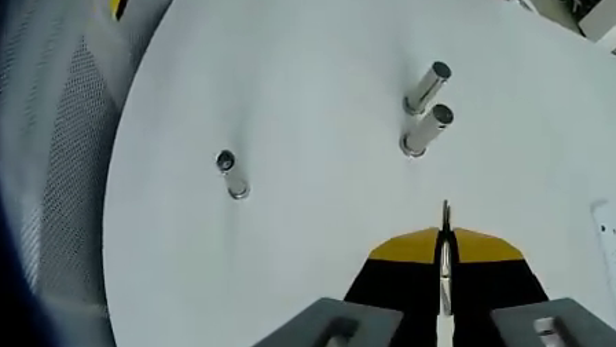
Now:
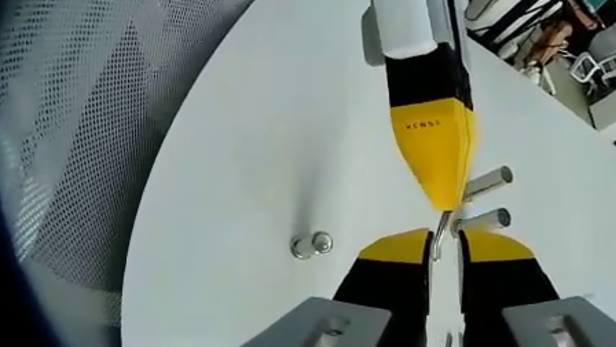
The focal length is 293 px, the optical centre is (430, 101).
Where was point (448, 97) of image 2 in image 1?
moved
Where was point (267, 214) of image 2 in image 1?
[203, 157]
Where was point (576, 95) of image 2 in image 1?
[560, 11]
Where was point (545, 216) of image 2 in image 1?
[521, 119]
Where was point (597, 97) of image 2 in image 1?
[583, 11]
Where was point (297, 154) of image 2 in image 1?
[226, 98]
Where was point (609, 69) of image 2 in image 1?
out of view
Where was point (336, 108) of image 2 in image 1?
[260, 49]
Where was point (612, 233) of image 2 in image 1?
[614, 132]
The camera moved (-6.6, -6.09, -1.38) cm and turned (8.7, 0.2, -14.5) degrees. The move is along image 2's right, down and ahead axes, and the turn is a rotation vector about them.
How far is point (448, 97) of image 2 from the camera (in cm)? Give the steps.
Same point in image 1: it moved, so can't triangulate
Depth ≈ 10.3 cm
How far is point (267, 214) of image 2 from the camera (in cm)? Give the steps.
Same point in image 1: (203, 157)
Lens distortion: too large to triangulate
Depth ≈ 18.5 cm
